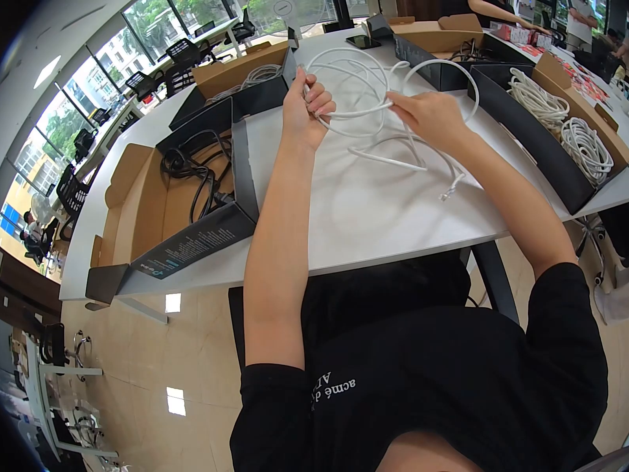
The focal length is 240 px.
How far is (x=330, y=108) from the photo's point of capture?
28.8cm

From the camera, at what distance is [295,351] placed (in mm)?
254

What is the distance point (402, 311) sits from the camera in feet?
1.26

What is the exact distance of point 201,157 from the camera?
1.588 ft

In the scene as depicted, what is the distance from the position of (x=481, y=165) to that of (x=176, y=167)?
0.60 m

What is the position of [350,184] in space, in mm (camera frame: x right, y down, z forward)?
(52, -76, 348)

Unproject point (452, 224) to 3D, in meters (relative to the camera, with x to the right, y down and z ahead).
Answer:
(0.179, -0.016, 0.279)

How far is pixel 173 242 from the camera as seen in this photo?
12.10 inches

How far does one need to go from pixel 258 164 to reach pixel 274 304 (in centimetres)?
28.2

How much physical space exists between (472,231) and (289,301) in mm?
248

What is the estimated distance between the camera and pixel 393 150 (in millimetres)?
358

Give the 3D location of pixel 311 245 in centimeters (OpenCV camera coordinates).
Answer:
(-0.4, 1.2, 32.5)

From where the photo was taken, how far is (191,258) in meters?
0.36

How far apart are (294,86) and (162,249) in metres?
0.29

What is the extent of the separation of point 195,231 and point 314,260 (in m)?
0.17

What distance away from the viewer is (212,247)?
0.35 meters

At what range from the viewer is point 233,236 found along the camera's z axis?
0.34 meters
